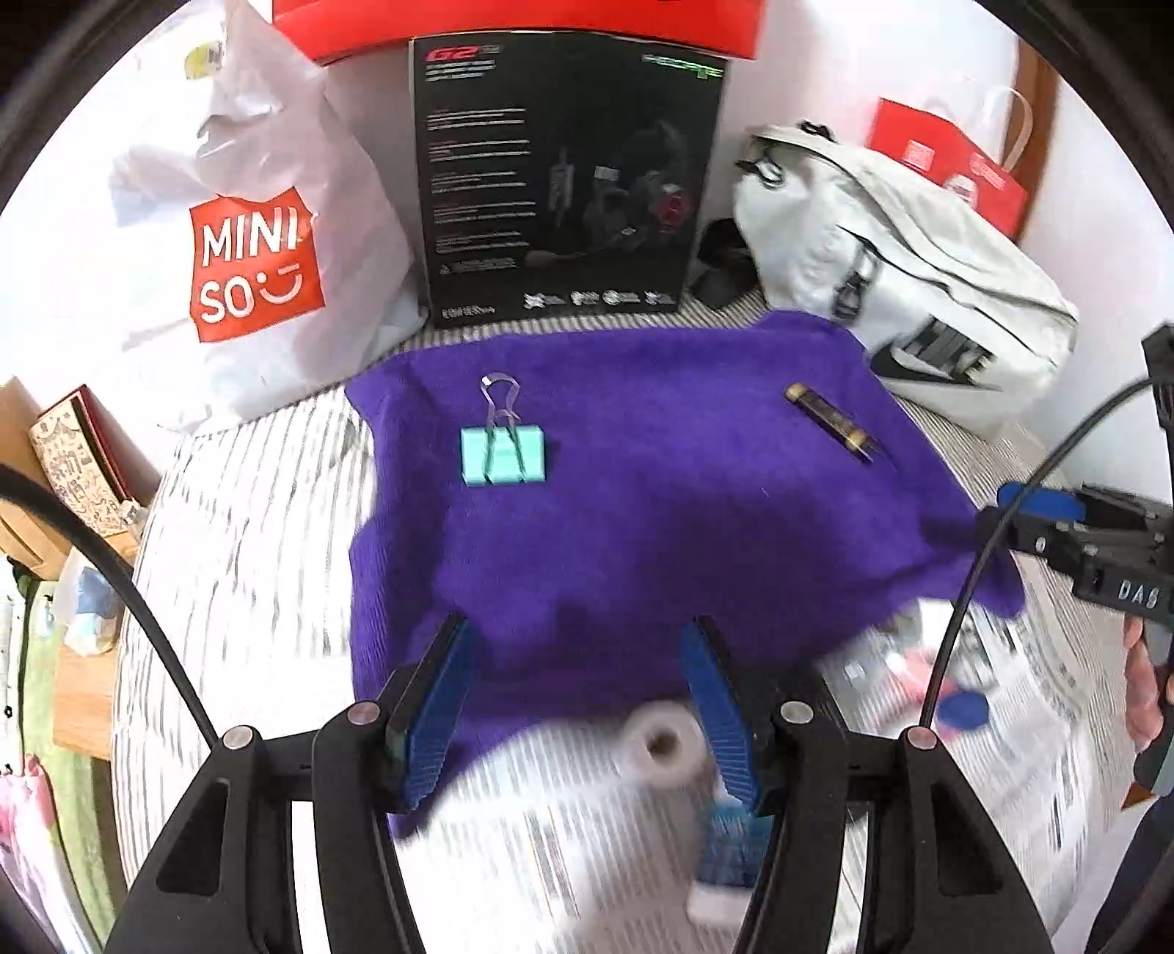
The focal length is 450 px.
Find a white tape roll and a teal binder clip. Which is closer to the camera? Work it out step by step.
White tape roll: at (662, 750), depth ≈ 14.3 cm
Teal binder clip: at (503, 452), depth ≈ 22.8 cm
Compare the depths: 14.3 < 22.8
Closer to the camera: white tape roll
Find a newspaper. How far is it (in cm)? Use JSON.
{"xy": [540, 853], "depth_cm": 13.7}
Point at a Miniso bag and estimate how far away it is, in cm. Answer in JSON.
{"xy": [263, 243], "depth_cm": 15.7}
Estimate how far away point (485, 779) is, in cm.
15.3
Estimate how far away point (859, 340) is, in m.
0.291
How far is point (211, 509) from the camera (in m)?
0.217
